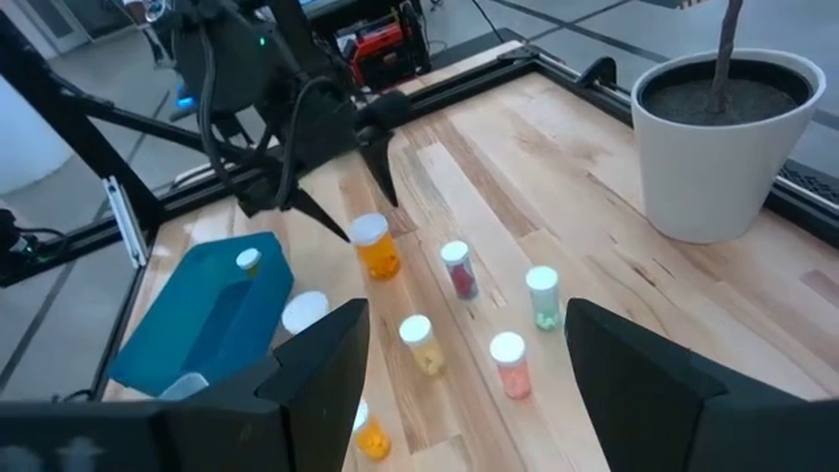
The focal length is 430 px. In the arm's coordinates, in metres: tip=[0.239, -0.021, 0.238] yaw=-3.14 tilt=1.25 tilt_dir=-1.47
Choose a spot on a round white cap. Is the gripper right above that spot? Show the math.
Round white cap: at (414, 328)
Going straight down, the gripper lands: below the picture
Error right in the picture ~ -0.077 m
Error up in the picture ~ 0.154 m
Picture right, in the arm's axes = (cos(yaw), sin(yaw)) = (cos(-3.14), sin(-3.14)) = (-1.000, -0.002)
Picture up, in the arm's axes = (-sin(yaw), cos(yaw)) = (0.002, -1.000)
Move = error right * picture right + error up * picture up = -0.077 * (-1.000, -0.002) + 0.154 * (0.002, -1.000) = (0.077, -0.154) m
Goal = tip + move = (0.239, -0.021) + (0.077, -0.154) = (0.316, -0.175) m
Length of the move = sqrt(0.077**2 + (-0.154)**2) = 0.172 m
Lined up (within 0.02 m)? 0.172 >= 0.02, so no
